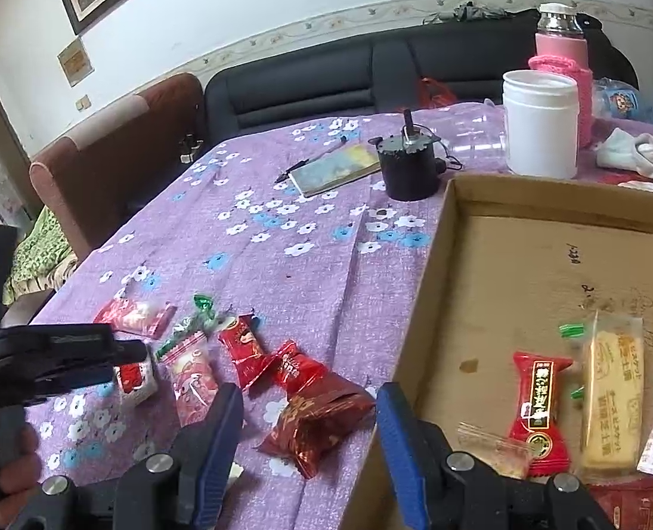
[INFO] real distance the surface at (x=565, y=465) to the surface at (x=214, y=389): 8.2 inches
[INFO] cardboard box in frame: Yes
